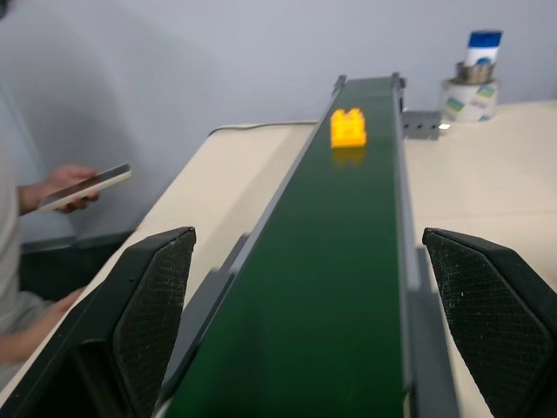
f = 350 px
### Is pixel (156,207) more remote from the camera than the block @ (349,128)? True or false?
True.

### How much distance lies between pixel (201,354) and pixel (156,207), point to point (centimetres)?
About 34.1 cm.

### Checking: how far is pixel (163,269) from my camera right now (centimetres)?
About 7.9 cm.

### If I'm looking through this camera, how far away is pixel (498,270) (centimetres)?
About 7.1 cm.

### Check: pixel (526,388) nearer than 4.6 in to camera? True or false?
True.

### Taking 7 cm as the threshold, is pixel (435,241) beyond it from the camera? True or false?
True.

